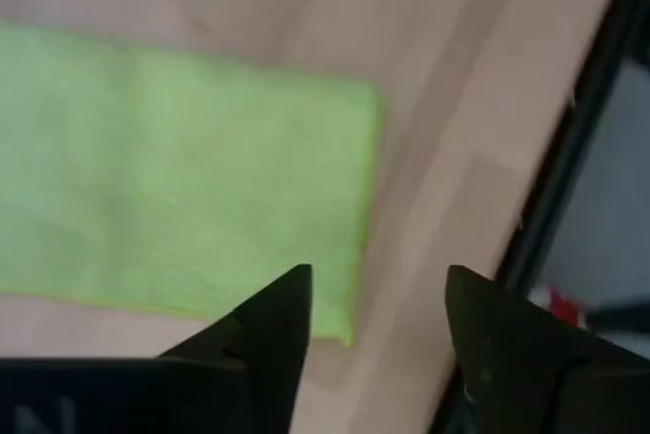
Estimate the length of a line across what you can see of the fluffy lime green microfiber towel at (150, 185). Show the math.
Real span ≈ 15.9 cm
Edge pixels: (133, 307), (170, 51)
Apparent span = √((170 − 133)² + (307 − 51)²) = 259 px
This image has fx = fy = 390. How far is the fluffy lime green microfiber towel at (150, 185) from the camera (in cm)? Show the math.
Distance from the camera = focal length × real span ÷ apparent span = 390 × 15.9 ÷ 259 = 23.9 cm
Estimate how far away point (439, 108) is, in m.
0.27
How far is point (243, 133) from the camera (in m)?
0.25
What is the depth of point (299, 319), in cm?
8.2
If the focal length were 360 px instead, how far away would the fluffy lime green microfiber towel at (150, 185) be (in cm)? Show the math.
Distance from the camera = focal length × real span ÷ apparent span = 360 × 15.9 ÷ 259 = 22.1 cm
